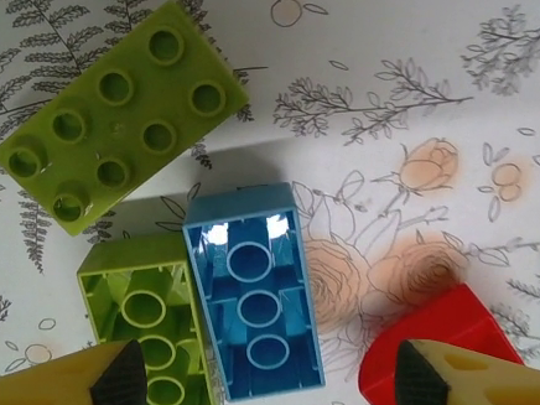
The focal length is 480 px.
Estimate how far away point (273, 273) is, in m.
0.152
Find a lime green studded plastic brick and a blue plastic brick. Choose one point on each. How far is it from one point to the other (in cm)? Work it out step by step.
Lime green studded plastic brick: pixel (161, 89), depth ≈ 12.1 cm
Blue plastic brick: pixel (244, 242), depth ≈ 13.5 cm
Gap in the image plane ≈ 4.5 cm
Depth gap = 13.5 − 12.1 = 1.4 cm
Straight-line distance = √(gap in the image plane² + depth gap²) = √(4.5² + 1.4²) = 4.7 cm
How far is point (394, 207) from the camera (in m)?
0.157
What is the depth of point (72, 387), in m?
0.071
